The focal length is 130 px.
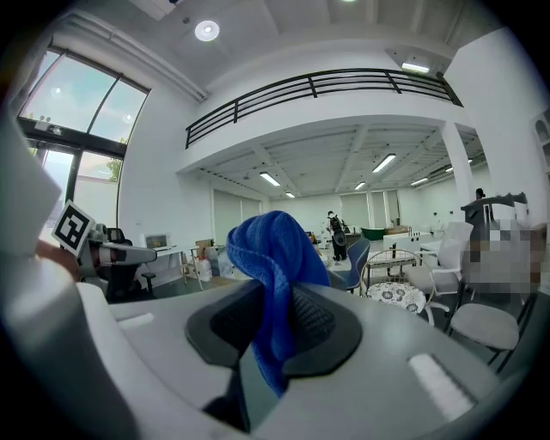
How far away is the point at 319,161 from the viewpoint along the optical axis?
10.722 feet

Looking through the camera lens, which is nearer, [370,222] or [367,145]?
[367,145]

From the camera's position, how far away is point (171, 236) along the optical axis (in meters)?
2.446

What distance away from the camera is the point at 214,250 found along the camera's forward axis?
9.957ft

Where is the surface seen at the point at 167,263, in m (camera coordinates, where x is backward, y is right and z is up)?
(-1.663, -1.777, -0.743)

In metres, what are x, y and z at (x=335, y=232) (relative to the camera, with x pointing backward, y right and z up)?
(-3.487, 1.657, -0.426)

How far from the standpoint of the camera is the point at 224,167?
3.234 meters

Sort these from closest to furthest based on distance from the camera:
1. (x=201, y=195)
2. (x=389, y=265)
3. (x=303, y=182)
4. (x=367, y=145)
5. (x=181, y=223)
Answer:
(x=389, y=265), (x=367, y=145), (x=181, y=223), (x=201, y=195), (x=303, y=182)

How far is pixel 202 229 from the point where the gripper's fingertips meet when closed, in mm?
3788

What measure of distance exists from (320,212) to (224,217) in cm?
423.5

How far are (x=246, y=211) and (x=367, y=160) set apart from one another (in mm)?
4760

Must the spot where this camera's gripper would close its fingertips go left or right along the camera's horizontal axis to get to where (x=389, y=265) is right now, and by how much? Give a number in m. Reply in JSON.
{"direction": "right", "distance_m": 1.361}

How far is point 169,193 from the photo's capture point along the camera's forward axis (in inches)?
95.68

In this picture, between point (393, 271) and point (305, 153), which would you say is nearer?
point (393, 271)

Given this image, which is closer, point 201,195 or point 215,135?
point 215,135

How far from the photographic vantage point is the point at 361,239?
118.2 cm

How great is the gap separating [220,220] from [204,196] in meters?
1.023

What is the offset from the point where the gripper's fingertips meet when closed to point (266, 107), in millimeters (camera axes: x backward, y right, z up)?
(-1799, -177, 2008)

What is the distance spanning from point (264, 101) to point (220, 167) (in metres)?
1.977

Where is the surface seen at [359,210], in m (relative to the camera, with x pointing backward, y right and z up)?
(-5.507, 3.876, 0.305)

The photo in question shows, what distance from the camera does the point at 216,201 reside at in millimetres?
3972

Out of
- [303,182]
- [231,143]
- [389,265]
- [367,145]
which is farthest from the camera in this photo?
[303,182]

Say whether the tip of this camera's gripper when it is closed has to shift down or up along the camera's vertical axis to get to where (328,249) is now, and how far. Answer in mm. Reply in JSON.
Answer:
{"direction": "down", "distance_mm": 1300}

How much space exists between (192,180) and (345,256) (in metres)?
4.876

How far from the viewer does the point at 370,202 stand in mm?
5321

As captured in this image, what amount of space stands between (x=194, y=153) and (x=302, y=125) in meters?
2.192

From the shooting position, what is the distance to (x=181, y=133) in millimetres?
2550
